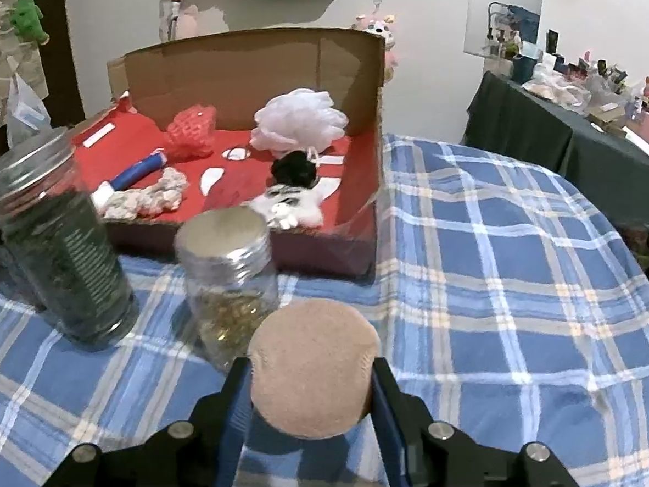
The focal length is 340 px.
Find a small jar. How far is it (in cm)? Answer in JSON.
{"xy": [229, 286], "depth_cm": 13.3}
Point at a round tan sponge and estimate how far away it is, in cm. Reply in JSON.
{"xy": [315, 374], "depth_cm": 11.0}
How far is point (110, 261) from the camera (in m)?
0.17
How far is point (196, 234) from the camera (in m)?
0.13
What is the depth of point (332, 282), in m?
0.22
